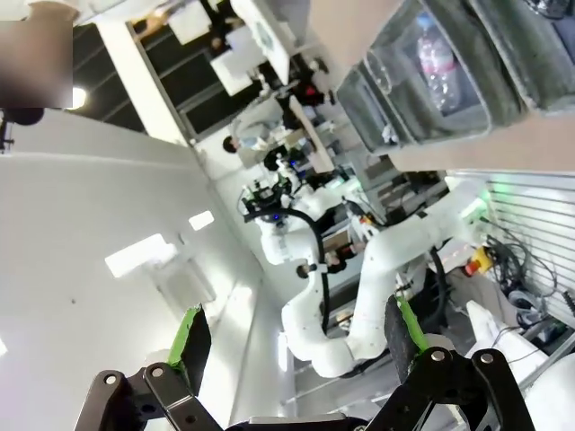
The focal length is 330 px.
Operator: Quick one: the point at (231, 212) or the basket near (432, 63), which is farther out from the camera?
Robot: point at (231, 212)
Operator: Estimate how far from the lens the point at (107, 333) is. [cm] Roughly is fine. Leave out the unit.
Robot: 181
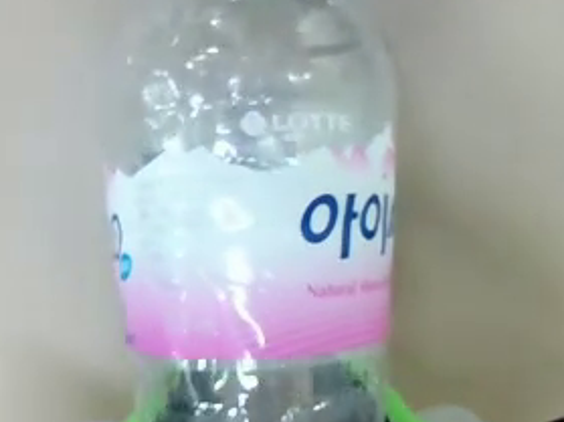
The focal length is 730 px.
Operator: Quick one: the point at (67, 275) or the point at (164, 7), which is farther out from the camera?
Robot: point at (67, 275)
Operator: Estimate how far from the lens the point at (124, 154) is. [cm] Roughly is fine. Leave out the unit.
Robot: 12
